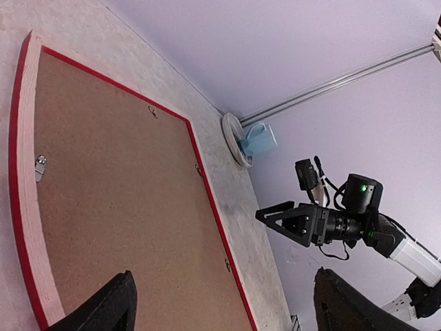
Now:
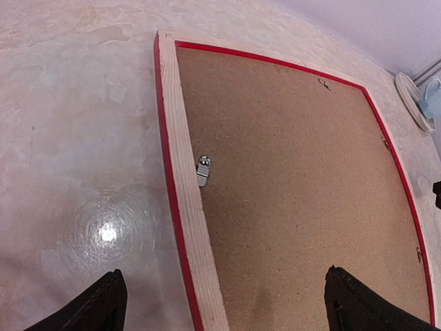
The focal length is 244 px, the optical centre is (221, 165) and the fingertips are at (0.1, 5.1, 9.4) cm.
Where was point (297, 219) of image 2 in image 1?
[112, 221]
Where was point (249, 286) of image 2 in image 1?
[74, 273]
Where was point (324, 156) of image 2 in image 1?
[139, 173]
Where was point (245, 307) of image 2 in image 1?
[73, 292]
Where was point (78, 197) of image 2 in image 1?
out of view
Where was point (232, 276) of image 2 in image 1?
[60, 263]
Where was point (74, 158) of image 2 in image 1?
out of view
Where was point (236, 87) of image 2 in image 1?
[78, 100]
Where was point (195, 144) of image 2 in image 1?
[36, 144]
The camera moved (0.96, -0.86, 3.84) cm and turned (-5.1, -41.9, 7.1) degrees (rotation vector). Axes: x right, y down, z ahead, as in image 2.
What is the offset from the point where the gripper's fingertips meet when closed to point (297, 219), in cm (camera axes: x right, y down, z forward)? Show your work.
In image 1: (112, 221)
Lens distortion: too large to triangulate
Depth by eye ≈ 18.0 cm
Right of the camera ≈ 5.9 cm
Down from the camera ≈ 4.2 cm
Offset = (right, down, depth) - fingertips = (5.9, 4.2, 18.0) - (0.1, 5.1, 9.4) = (5.8, -0.9, 8.6) cm
Between the fingers? no
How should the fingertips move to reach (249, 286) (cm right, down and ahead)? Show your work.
In image 1: (74, 273)
Lens distortion: too large to triangulate
Depth by eye ≈ 14.4 cm
Right of the camera ≈ 1.8 cm
Down from the camera ≈ 7.8 cm
Offset = (right, down, depth) - fingertips = (1.8, 7.8, 14.4) - (0.1, 5.1, 9.4) = (1.7, 2.7, 5.0) cm
Between the fingers? no
